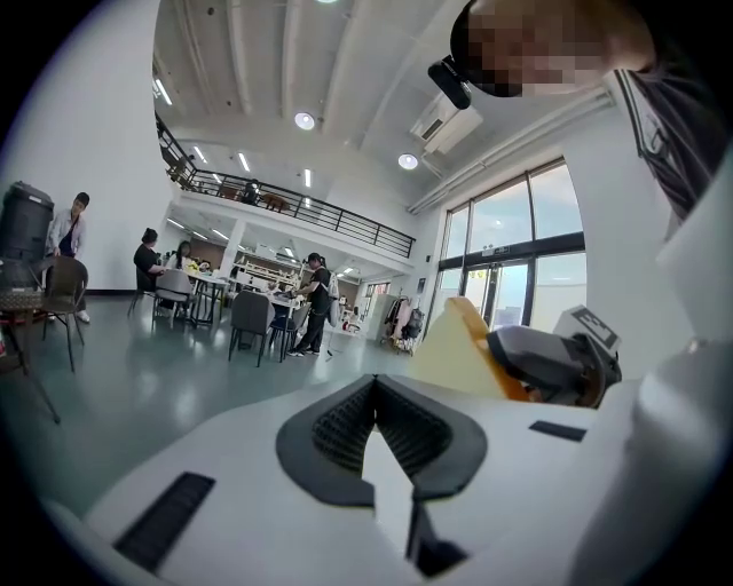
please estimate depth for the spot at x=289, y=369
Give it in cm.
184.5 cm
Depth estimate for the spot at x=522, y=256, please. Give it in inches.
97.4 in
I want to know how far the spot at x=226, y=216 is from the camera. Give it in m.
3.734 m
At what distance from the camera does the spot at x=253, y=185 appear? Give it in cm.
429.0 cm
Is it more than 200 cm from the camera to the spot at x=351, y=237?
yes
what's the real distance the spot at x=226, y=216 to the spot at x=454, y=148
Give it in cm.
648.3 cm
